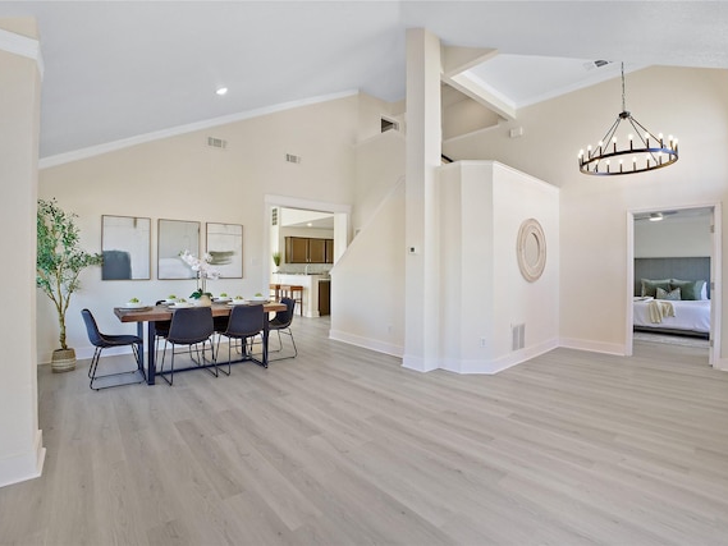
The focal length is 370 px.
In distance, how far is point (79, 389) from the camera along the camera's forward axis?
12.5ft

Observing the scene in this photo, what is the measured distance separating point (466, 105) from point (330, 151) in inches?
120

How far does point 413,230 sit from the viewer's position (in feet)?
15.0

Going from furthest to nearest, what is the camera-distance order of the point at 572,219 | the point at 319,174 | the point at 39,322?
the point at 319,174, the point at 572,219, the point at 39,322

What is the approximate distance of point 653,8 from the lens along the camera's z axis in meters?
2.38

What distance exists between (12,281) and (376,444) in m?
2.42

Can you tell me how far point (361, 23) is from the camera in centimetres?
435

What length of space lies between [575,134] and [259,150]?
525cm

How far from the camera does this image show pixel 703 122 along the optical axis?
15.1 feet

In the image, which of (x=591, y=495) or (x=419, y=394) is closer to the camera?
(x=591, y=495)

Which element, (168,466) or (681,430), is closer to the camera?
(168,466)

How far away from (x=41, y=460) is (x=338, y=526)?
1.95m

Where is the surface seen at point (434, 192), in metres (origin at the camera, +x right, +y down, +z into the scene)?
(0.89, -1.01, 4.54)

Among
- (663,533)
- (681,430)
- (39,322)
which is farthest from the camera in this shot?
(39,322)

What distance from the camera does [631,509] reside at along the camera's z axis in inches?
72.9

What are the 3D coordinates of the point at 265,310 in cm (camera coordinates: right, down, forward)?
(-125, 47, 472)

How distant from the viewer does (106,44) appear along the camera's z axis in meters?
2.86

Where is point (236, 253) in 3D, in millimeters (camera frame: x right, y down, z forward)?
(-2155, -327, 6282)

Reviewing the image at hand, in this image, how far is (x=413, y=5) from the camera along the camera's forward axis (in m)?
3.99

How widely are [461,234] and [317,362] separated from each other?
2451 millimetres

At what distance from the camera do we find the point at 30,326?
220 cm

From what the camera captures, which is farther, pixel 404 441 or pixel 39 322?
pixel 39 322

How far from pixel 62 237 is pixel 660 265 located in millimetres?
11356
